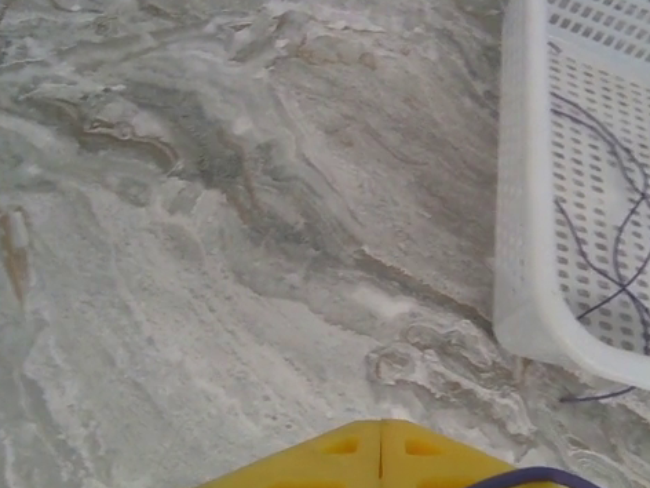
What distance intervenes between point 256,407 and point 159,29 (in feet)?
0.786

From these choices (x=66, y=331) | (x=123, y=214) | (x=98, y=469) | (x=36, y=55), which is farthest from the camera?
(x=36, y=55)

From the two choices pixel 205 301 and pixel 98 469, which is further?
pixel 205 301

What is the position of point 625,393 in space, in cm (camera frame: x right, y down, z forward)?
(18.5, 9.2, 31.6)

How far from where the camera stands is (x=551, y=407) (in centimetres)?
30.1

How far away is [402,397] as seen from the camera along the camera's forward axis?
0.284 meters

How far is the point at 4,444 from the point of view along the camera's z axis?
23.7 centimetres

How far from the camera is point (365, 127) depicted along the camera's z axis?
1.164 ft

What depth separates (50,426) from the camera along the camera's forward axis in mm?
244

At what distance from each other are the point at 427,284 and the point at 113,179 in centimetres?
18.4

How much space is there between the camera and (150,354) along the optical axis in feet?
0.871

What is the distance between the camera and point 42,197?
0.286 m

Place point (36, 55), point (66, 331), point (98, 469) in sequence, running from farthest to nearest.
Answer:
1. point (36, 55)
2. point (66, 331)
3. point (98, 469)

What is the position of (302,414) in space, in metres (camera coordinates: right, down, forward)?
(-0.011, 0.084, 0.269)

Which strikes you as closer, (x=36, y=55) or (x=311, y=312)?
(x=311, y=312)

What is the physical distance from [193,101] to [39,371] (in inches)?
6.72

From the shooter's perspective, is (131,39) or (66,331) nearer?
(66,331)

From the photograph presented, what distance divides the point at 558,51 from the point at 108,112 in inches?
13.36

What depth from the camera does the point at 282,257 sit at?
30.3 centimetres

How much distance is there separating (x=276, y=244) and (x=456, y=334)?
0.115m

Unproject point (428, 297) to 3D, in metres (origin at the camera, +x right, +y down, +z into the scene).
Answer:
(0.061, 0.031, 0.313)

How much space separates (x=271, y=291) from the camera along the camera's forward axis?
29.2cm

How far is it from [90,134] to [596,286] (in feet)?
1.044
